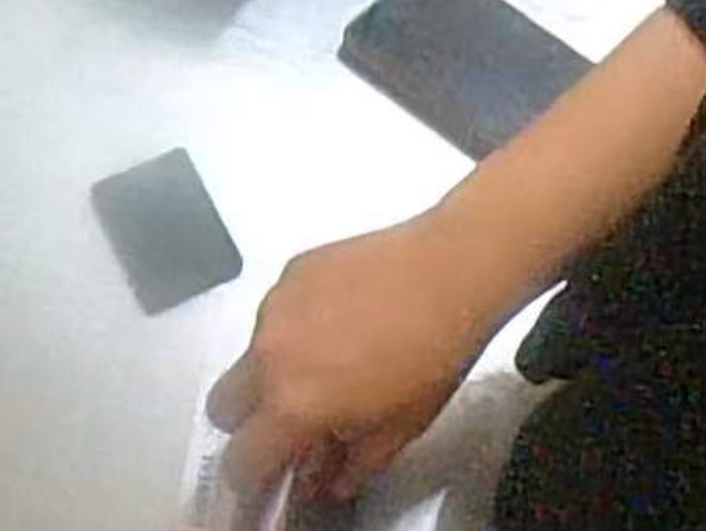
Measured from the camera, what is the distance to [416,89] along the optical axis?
1.999ft

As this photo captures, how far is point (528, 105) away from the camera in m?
0.606

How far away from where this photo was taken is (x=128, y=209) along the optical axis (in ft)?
1.829

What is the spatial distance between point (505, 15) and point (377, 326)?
27.4 cm

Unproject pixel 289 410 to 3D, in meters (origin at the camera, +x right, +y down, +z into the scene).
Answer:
(-0.023, 0.053, 0.408)

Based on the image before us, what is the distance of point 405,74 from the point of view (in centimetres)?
61.0

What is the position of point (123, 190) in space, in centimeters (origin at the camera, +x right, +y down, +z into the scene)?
(-11.5, -3.8, 56.1)

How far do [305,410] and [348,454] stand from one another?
5.0cm

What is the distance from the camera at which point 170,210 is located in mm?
557

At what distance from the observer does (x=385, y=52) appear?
61.1 cm

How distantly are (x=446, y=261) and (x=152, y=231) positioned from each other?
196mm

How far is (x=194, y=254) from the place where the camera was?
55.2cm

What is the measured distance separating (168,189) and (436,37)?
0.169 meters

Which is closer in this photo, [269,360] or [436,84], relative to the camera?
[269,360]

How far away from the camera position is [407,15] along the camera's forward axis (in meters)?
0.613

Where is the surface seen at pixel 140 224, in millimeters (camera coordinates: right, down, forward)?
(-106, -21, 556)

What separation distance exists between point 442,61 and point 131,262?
0.655 ft

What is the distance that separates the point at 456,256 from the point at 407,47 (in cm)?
23.0

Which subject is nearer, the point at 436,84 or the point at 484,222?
the point at 484,222

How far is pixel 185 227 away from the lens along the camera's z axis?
55.5 centimetres
